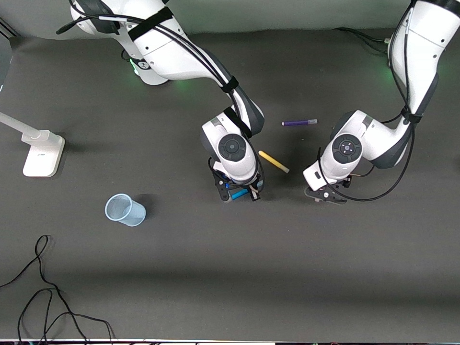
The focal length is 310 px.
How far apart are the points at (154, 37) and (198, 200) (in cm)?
57.9
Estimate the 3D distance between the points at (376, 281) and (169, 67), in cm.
84.1
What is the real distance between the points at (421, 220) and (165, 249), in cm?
85.2
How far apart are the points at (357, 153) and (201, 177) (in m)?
0.61
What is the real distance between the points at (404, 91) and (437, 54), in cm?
59.9
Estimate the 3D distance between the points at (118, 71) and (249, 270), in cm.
97.8
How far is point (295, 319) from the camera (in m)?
0.95
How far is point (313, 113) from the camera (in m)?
1.19
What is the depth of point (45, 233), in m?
1.07
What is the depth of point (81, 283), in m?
1.01
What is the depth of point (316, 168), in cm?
84.7
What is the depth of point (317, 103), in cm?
120.3
